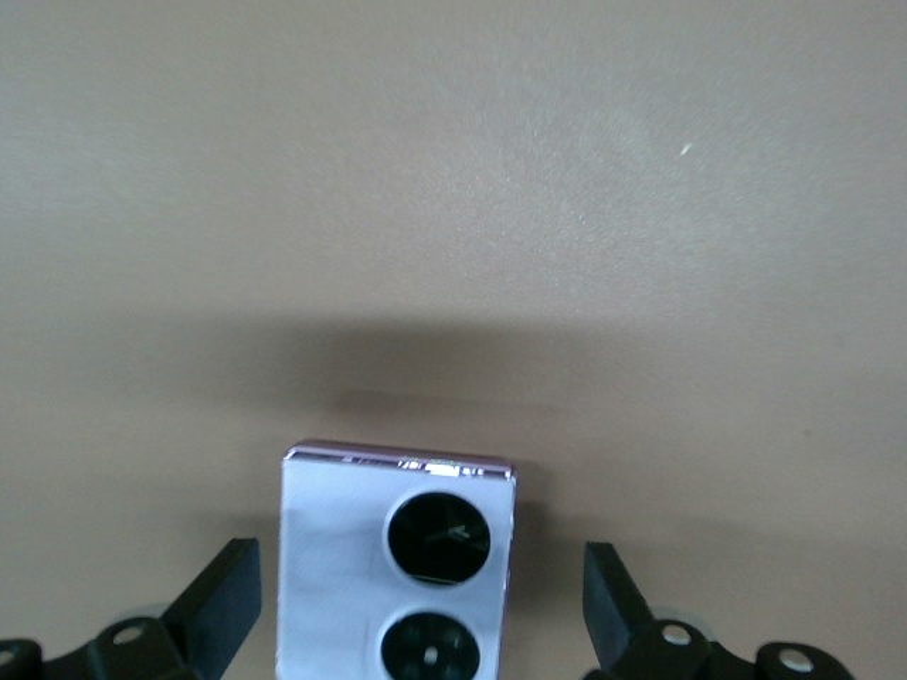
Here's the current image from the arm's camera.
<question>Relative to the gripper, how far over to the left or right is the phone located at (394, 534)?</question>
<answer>Left 0.4 inches</answer>
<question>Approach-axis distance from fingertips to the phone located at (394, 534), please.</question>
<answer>0.3 inches</answer>
